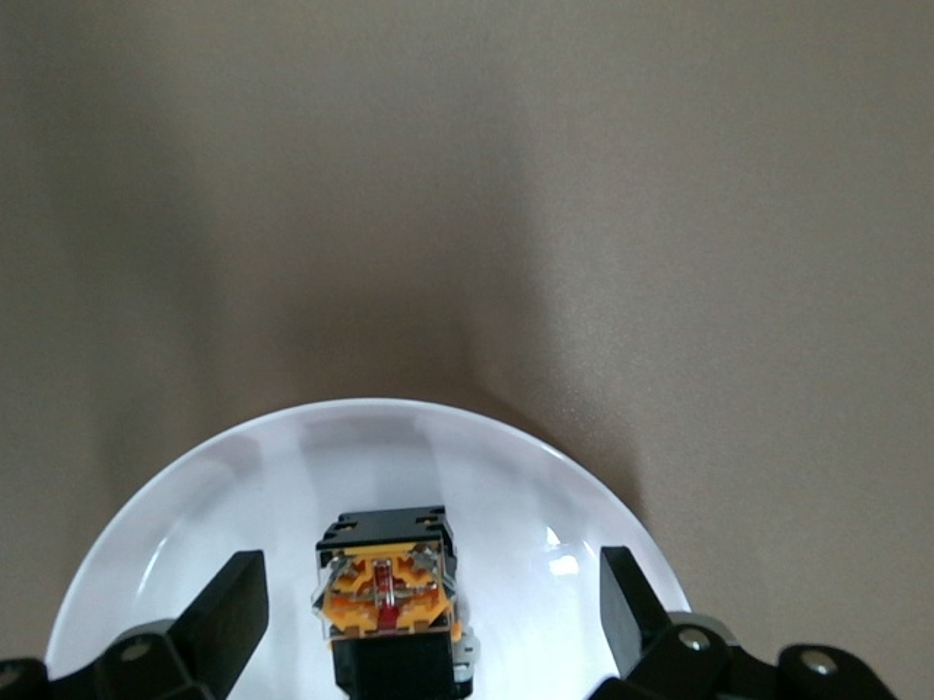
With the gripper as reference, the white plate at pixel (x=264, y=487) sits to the left.
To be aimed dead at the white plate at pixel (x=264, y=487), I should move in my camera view up.
